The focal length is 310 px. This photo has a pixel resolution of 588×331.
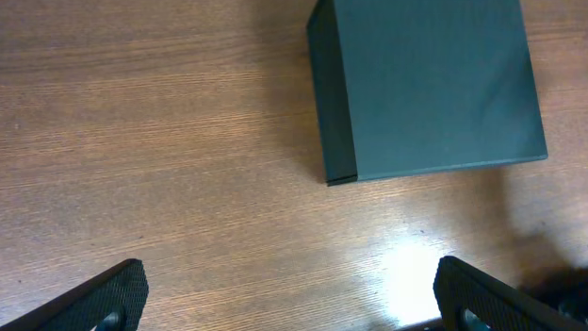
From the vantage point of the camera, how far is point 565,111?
0.418 metres

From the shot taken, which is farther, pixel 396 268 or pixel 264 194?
pixel 396 268

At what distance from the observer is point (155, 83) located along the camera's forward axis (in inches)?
11.94

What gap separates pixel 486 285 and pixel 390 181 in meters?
0.287

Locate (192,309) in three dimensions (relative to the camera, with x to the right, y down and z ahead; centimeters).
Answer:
(-9.7, 13.8, 29.2)

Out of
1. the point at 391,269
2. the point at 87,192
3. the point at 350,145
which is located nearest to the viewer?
the point at 350,145

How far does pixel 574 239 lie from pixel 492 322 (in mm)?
466

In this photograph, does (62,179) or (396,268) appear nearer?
(62,179)

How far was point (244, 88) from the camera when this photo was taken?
32.3 centimetres

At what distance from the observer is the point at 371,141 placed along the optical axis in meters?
0.257

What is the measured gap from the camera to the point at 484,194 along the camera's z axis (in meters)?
0.377

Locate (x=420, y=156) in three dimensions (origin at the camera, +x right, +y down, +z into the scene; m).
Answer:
(0.110, -0.008, 0.265)

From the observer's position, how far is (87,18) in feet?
0.973

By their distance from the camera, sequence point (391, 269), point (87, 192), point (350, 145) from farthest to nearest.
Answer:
point (391, 269) → point (87, 192) → point (350, 145)

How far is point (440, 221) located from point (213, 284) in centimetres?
26.4

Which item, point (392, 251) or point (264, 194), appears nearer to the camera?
point (264, 194)

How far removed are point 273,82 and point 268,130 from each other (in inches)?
2.11

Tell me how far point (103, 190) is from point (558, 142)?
1.818 ft

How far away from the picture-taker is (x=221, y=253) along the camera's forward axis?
30.3cm

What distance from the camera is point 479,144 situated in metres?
0.279

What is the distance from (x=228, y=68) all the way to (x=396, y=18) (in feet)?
0.560

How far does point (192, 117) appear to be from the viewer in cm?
30.8

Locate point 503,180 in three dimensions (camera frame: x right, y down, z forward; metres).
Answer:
(0.266, 0.019, 0.386)
